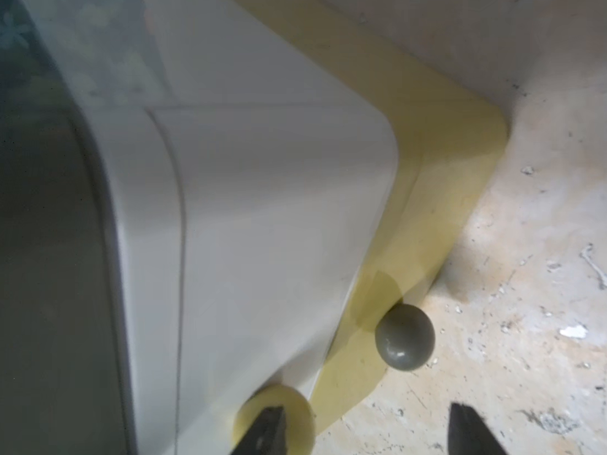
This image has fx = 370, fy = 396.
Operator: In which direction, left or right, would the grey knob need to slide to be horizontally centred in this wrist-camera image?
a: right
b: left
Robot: b: left
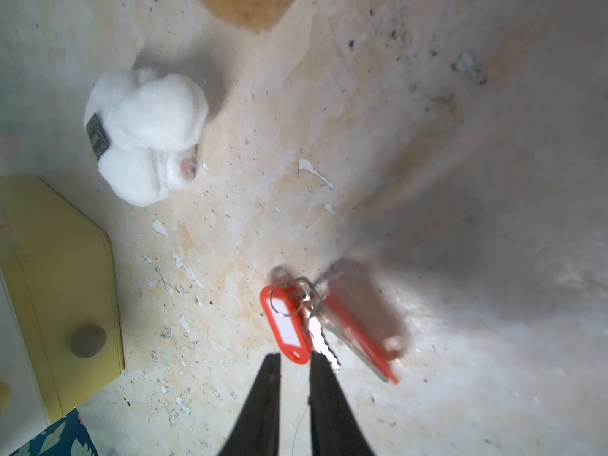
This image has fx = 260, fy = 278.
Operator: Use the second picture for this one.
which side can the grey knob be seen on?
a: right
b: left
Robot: b: left
